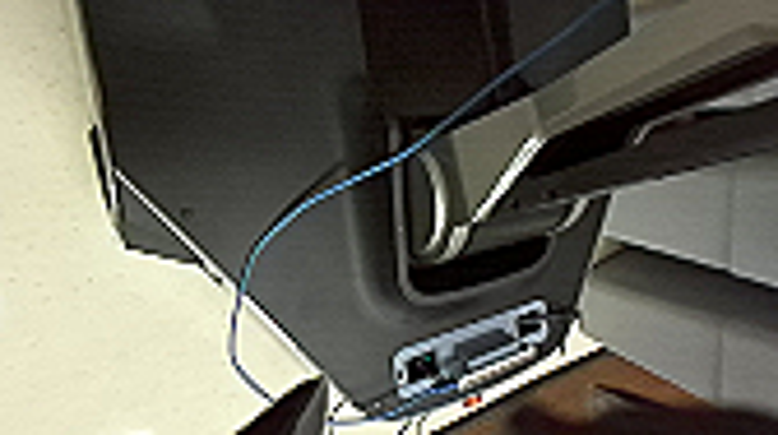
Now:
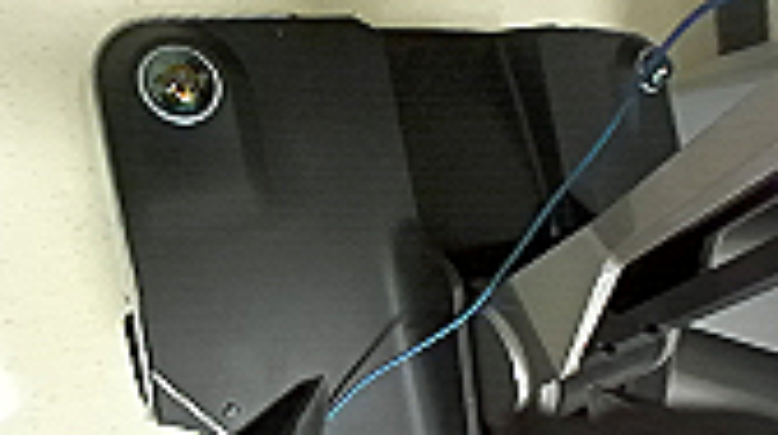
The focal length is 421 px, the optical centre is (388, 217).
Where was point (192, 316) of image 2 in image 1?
[151, 128]
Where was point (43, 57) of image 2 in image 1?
out of view
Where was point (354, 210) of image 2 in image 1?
[306, 54]
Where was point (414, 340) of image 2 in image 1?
[355, 178]
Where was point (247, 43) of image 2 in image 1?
out of view
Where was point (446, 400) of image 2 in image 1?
[380, 231]
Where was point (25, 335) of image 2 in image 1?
out of view
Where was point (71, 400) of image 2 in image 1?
[46, 248]
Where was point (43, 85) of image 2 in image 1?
out of view
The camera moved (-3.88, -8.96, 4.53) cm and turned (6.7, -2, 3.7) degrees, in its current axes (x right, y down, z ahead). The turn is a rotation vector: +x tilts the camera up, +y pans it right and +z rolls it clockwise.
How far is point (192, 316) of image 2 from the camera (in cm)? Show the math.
Same point in image 1: (151, 128)
Lens distortion: small
Without the rotation = (151, 128) rotated by (-6.7, 2, -3.7) degrees = (170, 194)
Shift in y = 194 − 316 = -122 px
Pixels from centre = 194 − 217 = -23 px
Depth = (focal length × move down − pixels from centre × move ahead) ÷ shift = (421 × (-8.96) − (-23) × 4.53) ÷ (-122) = (-3772.16 − (-104.19)) ÷ (-122) = -3667.97 ÷ (-122) = 30.1 cm
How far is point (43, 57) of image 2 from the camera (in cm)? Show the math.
Same point in image 1: out of view, so can't triangulate
Estimated depth ≈ 49.8 cm
